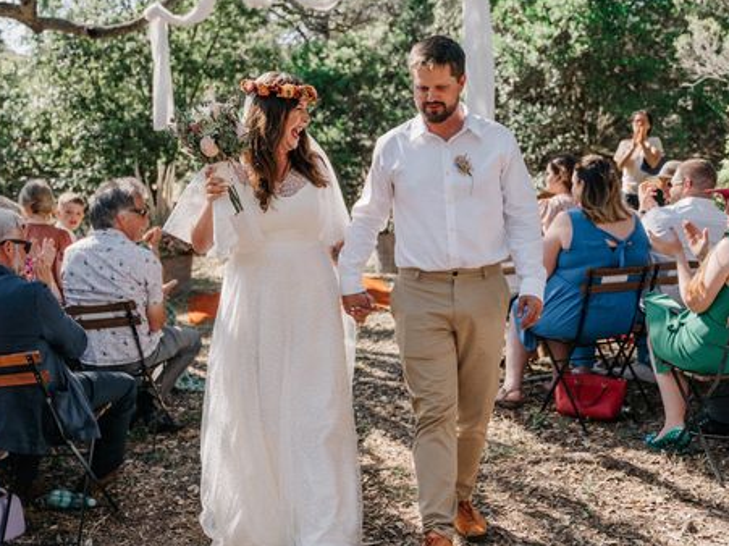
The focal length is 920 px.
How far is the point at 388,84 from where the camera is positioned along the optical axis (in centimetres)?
1421

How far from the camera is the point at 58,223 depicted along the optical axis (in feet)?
23.6

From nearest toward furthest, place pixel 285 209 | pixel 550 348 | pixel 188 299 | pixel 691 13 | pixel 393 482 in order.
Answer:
pixel 285 209 < pixel 393 482 < pixel 550 348 < pixel 188 299 < pixel 691 13

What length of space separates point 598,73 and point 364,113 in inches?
159

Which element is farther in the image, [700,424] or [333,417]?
[700,424]

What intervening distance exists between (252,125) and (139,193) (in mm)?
1997

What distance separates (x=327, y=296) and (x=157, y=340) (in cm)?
205

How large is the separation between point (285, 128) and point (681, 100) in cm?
1332

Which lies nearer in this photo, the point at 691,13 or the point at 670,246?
the point at 670,246

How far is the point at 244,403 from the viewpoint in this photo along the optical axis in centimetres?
396

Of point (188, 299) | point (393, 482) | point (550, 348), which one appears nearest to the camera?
point (393, 482)

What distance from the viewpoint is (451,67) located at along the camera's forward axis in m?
3.67

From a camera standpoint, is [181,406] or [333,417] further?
[181,406]

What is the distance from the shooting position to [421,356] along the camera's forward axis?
3.76 metres

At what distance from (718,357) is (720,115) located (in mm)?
11389

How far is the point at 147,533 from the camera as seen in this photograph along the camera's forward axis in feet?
14.3

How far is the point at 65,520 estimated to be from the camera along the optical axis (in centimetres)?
452

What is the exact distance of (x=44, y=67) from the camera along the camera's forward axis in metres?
12.4

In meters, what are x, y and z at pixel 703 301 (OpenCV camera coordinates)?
(1.72, 0.14, 4.71)

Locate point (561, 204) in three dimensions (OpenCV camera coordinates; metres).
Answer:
(1.39, -0.49, 6.54)

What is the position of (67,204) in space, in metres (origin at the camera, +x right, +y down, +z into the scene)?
(-2.33, -0.54, 7.15)

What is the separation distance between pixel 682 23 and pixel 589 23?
181 centimetres

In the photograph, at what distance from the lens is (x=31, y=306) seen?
4007 millimetres
